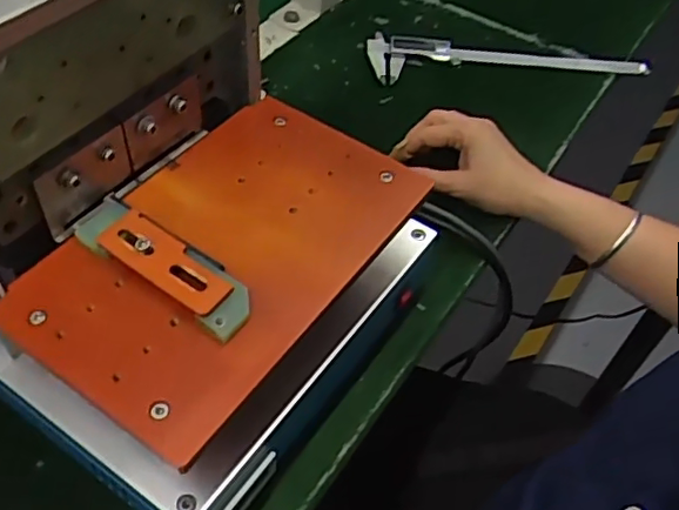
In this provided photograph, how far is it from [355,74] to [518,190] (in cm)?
23.8

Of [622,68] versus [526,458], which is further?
[622,68]

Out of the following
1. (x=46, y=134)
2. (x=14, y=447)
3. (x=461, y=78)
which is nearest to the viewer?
(x=46, y=134)

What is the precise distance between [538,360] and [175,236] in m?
1.15

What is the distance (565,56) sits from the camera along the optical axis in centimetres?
72.7

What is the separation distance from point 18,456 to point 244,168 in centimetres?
22.4

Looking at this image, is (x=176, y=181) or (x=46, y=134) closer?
(x=46, y=134)

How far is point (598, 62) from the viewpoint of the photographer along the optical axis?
0.72 metres

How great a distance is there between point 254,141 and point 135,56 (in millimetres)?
104

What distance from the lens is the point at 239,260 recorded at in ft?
1.24

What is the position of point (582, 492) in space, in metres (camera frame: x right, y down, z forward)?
(0.112, 0.110, 0.317)

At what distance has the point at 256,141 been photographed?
0.45 meters

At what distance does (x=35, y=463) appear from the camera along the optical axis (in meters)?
0.42

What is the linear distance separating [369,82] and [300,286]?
0.37m

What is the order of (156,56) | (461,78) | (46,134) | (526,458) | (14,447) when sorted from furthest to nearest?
(461,78), (526,458), (14,447), (156,56), (46,134)

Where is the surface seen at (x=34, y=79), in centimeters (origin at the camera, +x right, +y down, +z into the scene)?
(-14.0, -8.1, 31.6)

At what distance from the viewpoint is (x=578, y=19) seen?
922 mm

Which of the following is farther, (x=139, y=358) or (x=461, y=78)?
(x=461, y=78)

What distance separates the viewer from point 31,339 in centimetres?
34.7

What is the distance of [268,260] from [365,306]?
0.270ft

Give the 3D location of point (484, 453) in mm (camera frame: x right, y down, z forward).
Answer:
(123, 168, 586)

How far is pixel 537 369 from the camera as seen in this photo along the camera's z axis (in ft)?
4.36

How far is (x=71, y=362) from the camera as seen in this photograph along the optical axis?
34.0 centimetres
